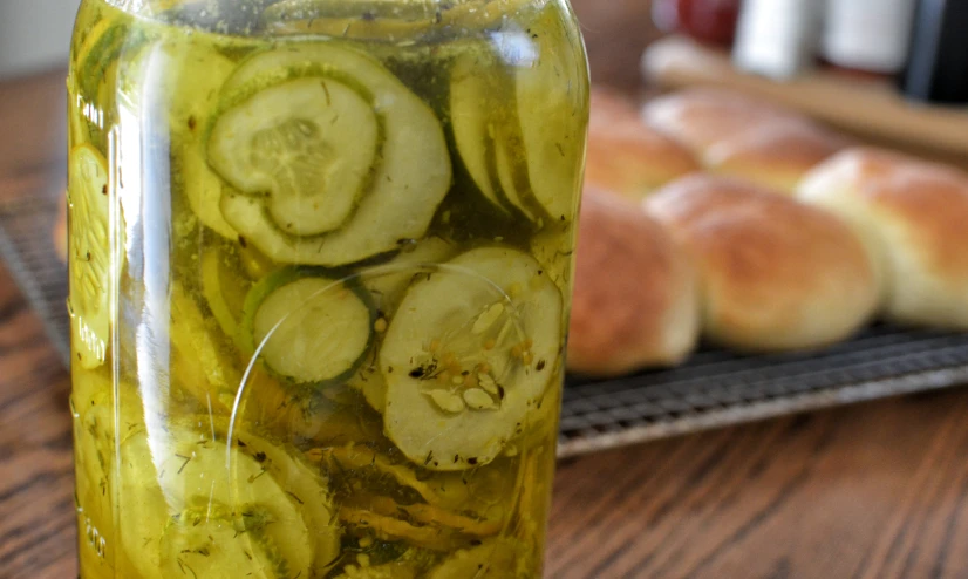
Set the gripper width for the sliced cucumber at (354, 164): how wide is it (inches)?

1.8 inches

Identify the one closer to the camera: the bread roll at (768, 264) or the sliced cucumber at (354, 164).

The sliced cucumber.

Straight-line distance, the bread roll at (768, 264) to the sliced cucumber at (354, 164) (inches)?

11.3 inches or so.

